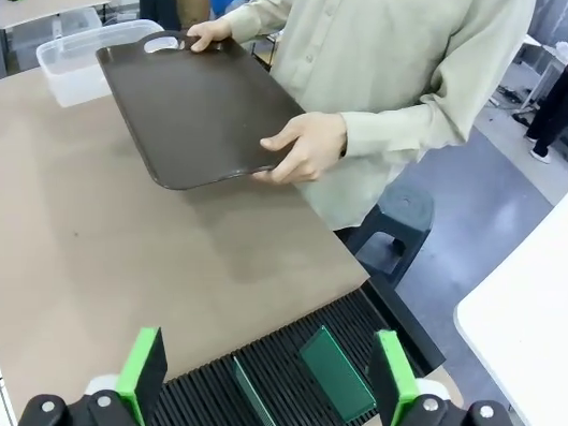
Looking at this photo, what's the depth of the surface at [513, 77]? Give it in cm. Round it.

446 cm.

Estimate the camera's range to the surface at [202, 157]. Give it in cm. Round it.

50 cm.

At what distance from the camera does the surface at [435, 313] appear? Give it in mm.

1729 mm.

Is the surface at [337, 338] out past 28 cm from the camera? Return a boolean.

True

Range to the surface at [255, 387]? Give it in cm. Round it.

47 cm.

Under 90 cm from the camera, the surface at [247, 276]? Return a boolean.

True

